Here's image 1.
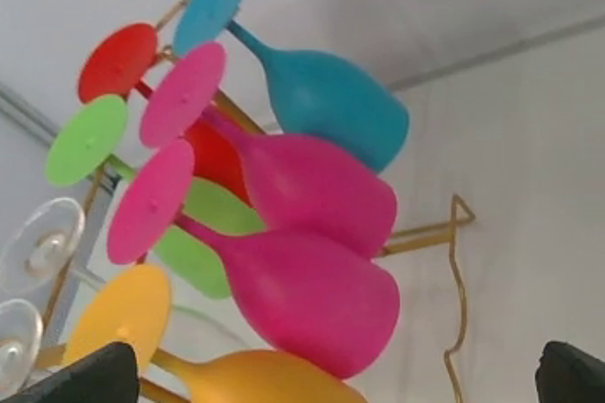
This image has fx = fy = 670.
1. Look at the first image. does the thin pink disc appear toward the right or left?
Left.
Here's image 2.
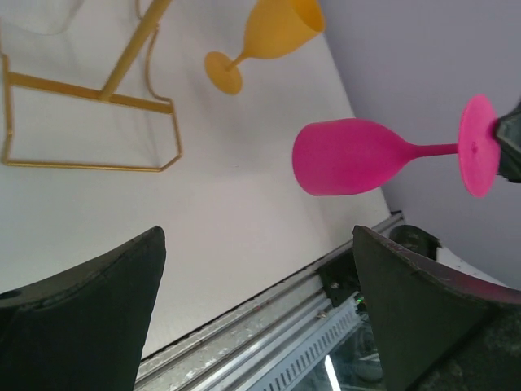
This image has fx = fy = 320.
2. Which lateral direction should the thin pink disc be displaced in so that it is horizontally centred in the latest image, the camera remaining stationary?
Left.
